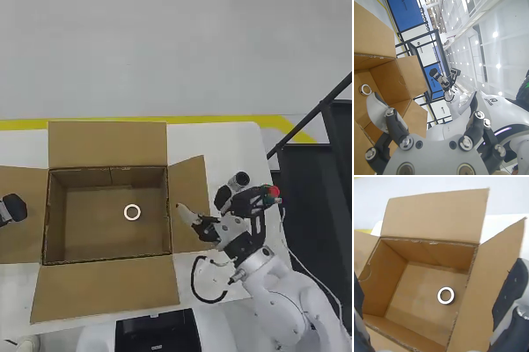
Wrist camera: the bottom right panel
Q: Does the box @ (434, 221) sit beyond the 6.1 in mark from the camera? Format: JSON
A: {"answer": true}
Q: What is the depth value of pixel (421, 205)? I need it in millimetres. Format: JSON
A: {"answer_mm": 397}
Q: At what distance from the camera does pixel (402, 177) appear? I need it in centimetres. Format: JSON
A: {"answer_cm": 240.7}
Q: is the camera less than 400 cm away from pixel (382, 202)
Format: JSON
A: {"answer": true}
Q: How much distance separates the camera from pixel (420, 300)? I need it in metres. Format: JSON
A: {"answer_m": 0.488}
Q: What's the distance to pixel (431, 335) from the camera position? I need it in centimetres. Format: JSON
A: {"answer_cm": 42.5}
